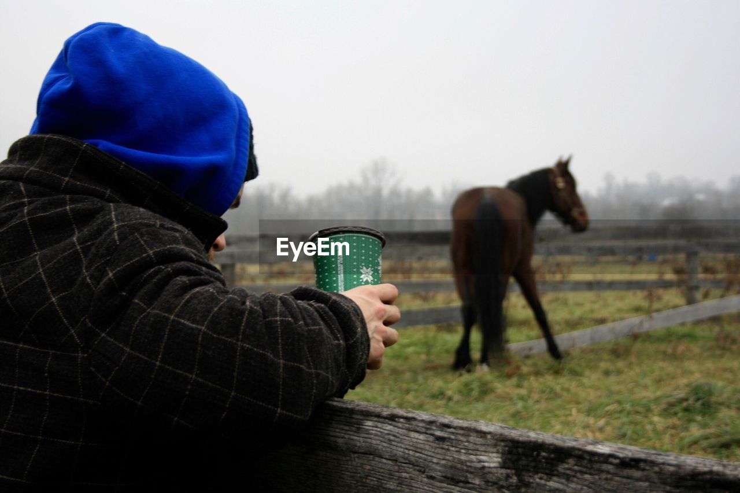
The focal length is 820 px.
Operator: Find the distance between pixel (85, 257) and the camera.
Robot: approximately 908 millimetres
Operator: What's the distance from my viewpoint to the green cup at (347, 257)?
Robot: approximately 1045 millimetres
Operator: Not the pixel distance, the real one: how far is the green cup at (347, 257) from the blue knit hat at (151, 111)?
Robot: approximately 296 millimetres
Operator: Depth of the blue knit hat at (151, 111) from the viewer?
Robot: approximately 963 millimetres
